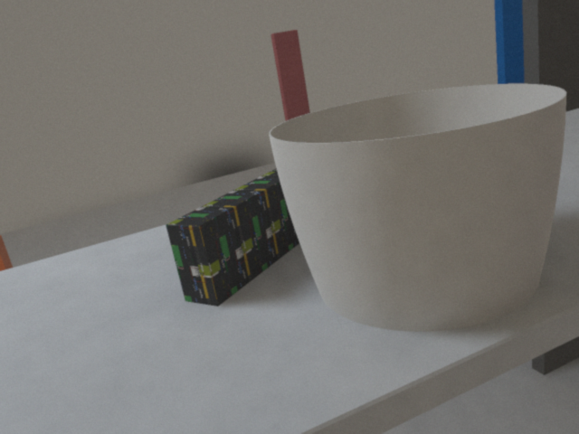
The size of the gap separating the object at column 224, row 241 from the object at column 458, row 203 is 5.6 centimeters.
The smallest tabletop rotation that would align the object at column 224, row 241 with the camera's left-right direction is 58°.
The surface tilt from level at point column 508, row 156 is 86°.
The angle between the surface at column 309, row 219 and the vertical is 6°.
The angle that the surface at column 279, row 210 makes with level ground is 90°.
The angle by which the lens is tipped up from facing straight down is 72°.
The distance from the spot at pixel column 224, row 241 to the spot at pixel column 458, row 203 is 25.1 centimeters.
